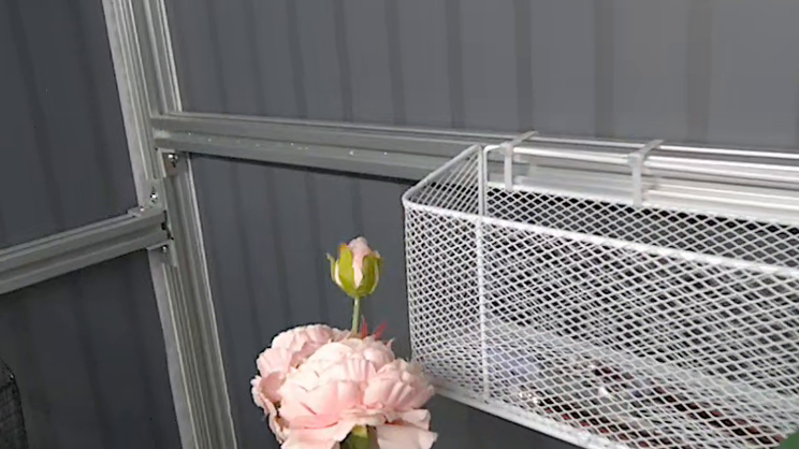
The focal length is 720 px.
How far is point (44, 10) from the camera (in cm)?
67.5
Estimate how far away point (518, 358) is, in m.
0.393
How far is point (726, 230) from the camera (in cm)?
38.8
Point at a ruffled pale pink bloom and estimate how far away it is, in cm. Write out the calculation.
Pixel: (352, 385)
Endpoints: (274, 415), (432, 388)
Size in the image = √((432 - 274)² + (415 - 388)²) = 160 px
Physical size ≈ 7.5 cm
Distance from the camera = focal length × physical size / size in the image = 720 × 7.5 / 160 = 33.8 cm
